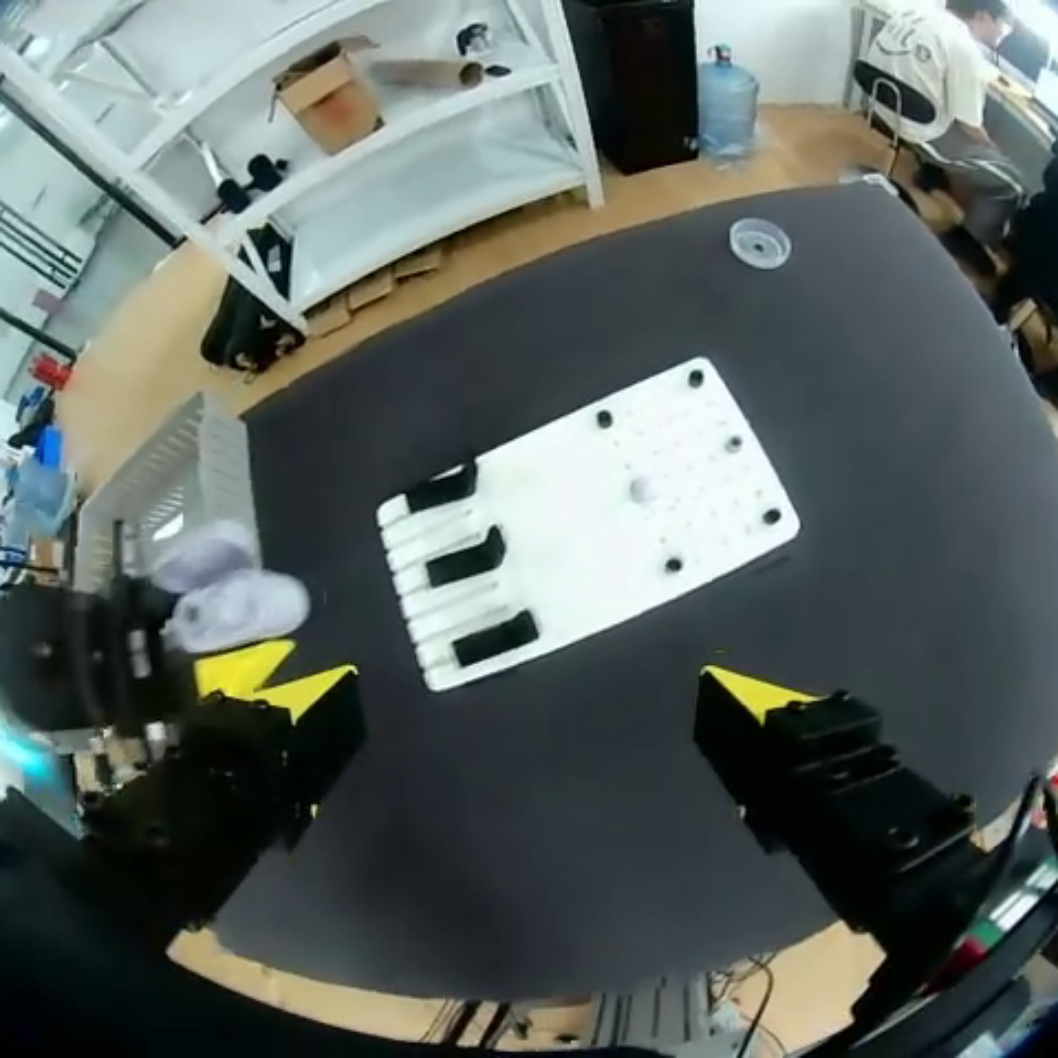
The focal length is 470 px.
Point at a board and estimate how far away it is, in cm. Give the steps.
Position in the image: (594, 516)
Edges: (533, 430), (621, 619)
Size in pixels = √((621 - 533)² + (619 - 430)²) = 208 px
Real size ≈ 15.9 cm
Distance from the camera = focal length × real size / size in pixels = 470 × 15.9 / 208 = 35.9 cm
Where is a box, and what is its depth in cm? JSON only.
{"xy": [164, 474], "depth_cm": 44.3}
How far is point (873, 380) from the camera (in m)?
0.317
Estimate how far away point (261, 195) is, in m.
0.906
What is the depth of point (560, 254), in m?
0.409
